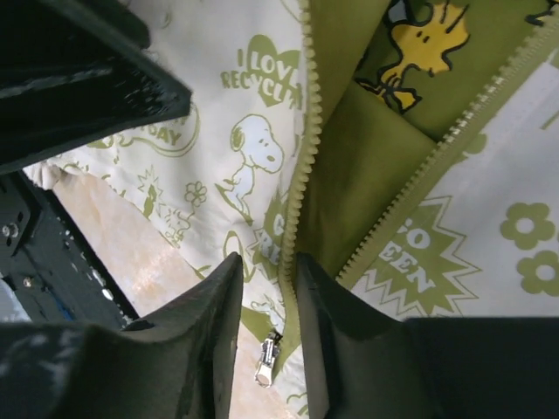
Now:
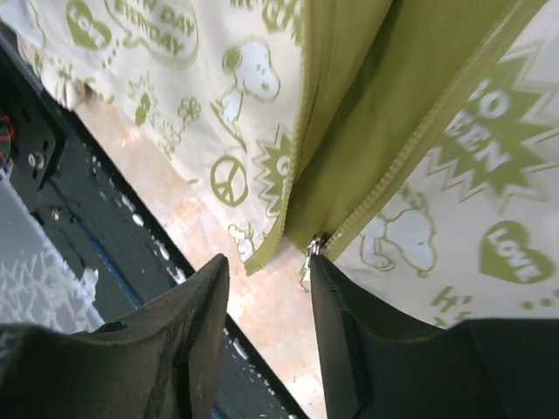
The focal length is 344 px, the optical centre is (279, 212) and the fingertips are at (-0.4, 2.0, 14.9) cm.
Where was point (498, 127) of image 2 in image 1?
[423, 258]
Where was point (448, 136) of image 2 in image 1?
[382, 260]
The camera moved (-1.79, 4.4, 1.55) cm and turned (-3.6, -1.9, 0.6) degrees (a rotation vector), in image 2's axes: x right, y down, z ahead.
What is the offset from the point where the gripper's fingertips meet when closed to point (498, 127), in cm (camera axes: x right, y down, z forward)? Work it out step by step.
In image 1: (423, 258)
Lens distortion: small
Corrected for the turn = (423, 258) rotated by (3.6, 1.9, -0.6) degrees = (436, 235)
Shift in y = 235 − 127 = 108 px
Pixels from centre = 235 − 212 = 23 px
Depth = (focal length × move down − pixels from centre × move ahead) / shift = (344 × 4.4 − 23 × 1.55) / 108 = (1513.6 − 35.65) / 108 = 1477.95 / 108 = 13.7 cm
Right of the camera = (x − centre x) × depth / focal length = (498 − 279) × 13.7 / 344 = 8.7 cm
Down from the camera = (y − centre y) × depth / focal length = (127 − 212) × 13.7 / 344 = -3.4 cm
Offset = (right, down, depth) − fingertips = (8.7, -3.4, 13.7) − (-0.4, 2.0, 14.9) = (9.1, -5.4, -1.2) cm
Is that point where the fingertips would close? no
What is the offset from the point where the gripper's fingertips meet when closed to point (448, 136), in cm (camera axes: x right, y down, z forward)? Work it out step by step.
In image 1: (382, 260)
Lens distortion: small
Corrected for the turn = (382, 260) rotated by (3.6, 1.9, -0.6) degrees = (394, 237)
Shift in y = 237 − 136 = 101 px
Pixels from centre = 237 − 212 = 25 px
Depth = (focal length × move down − pixels from centre × move ahead) / shift = (344 × 4.4 − 25 × 1.55) / 101 = (1513.6 − 38.75) / 101 = 1474.85 / 101 = 14.6 cm
Right of the camera = (x − centre x) × depth / focal length = (448 − 279) × 14.6 / 344 = 7.2 cm
Down from the camera = (y − centre y) × depth / focal length = (136 − 212) × 14.6 / 344 = -3.2 cm
Offset = (right, down, depth) − fingertips = (7.2, -3.2, 14.6) − (-0.4, 2.0, 14.9) = (7.6, -5.2, -0.3) cm
Is that point where the fingertips would close? no
